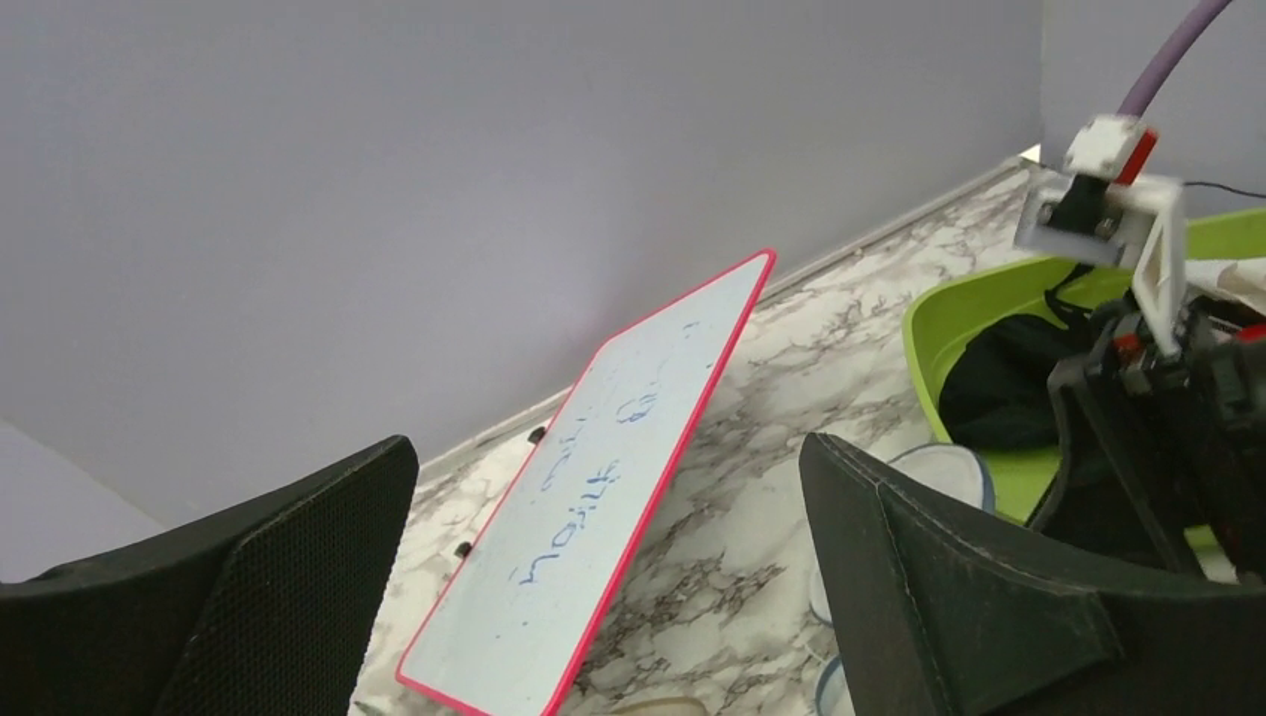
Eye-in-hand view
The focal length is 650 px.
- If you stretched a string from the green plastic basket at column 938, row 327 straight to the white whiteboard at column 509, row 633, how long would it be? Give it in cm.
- 46.4 cm
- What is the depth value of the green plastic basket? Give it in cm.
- 61.1 cm
